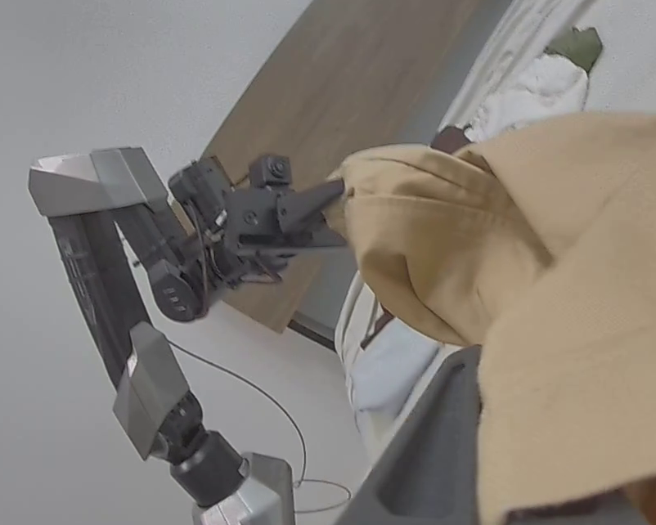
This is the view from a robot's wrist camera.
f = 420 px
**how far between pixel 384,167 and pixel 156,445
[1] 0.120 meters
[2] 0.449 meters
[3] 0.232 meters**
2

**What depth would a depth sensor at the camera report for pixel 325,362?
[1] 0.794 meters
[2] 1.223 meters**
2

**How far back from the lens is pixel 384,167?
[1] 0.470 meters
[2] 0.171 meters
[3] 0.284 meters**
3

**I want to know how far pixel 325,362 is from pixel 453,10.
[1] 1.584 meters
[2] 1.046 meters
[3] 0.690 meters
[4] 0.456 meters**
2

